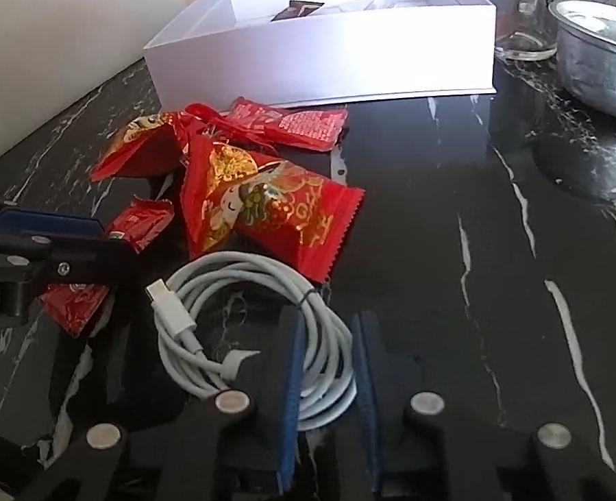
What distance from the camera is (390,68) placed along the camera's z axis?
235 millimetres

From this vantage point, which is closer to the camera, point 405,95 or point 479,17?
point 479,17

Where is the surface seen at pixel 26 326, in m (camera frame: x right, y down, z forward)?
(-0.137, 0.040, 0.170)

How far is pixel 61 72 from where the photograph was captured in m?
0.33

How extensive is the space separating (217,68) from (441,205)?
161mm

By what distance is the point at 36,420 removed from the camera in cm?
13.6

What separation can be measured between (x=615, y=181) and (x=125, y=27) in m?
0.46

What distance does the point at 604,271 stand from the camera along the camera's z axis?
5.48 inches

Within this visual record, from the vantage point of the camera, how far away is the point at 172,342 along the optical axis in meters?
0.13

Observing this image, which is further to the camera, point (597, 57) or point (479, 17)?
point (479, 17)

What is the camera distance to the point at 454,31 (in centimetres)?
21.2

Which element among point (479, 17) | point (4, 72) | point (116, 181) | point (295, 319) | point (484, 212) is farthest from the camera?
point (4, 72)

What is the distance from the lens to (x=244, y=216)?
161 mm

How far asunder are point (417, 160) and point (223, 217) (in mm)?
103

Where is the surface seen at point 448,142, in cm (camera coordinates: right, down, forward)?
(7.5, -5.7, 21.1)

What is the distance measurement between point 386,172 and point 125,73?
32.5cm

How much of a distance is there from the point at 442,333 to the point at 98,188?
213 mm

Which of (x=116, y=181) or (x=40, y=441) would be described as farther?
(x=116, y=181)

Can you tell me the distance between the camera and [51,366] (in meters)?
0.15

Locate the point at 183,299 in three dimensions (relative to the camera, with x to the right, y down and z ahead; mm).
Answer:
(-47, 19, 154)

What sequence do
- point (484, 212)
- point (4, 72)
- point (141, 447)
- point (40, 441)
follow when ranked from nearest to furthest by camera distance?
point (141, 447) → point (40, 441) → point (484, 212) → point (4, 72)

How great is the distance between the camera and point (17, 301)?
3.80 inches

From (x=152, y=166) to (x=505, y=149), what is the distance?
0.19 metres
